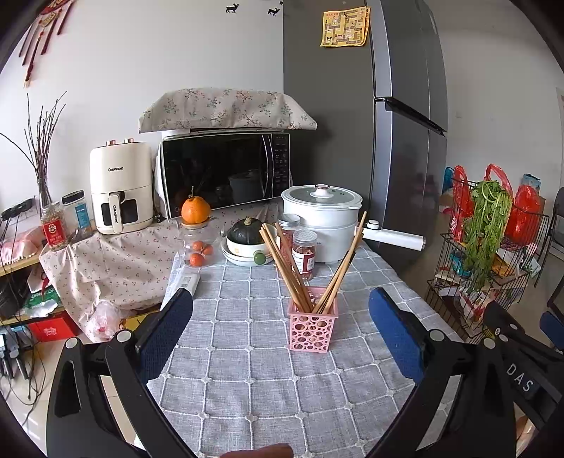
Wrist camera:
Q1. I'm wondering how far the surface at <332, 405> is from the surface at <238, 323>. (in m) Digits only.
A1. 0.242

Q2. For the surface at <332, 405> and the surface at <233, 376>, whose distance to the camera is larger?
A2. surface at <233, 376>

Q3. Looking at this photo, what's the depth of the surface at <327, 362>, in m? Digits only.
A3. 0.315

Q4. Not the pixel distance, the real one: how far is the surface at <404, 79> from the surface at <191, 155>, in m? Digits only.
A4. 0.780

